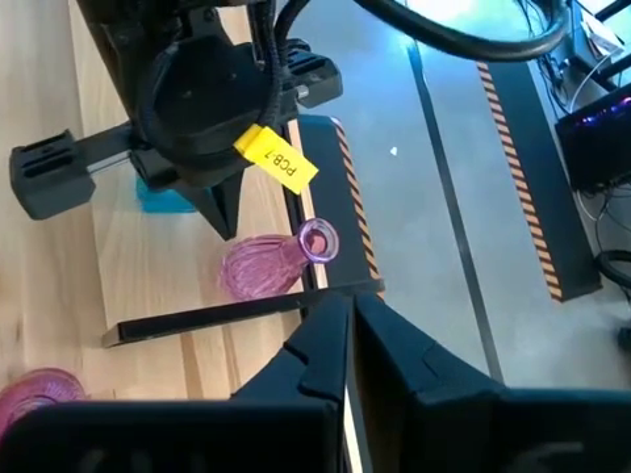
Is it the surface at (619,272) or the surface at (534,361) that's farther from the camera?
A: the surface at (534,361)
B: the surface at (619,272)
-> B
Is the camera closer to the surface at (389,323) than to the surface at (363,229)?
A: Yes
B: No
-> A
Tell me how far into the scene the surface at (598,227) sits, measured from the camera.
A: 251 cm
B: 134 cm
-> A
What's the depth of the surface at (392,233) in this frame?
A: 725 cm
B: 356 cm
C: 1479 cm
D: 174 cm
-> D
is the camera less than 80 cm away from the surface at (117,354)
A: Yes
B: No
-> A
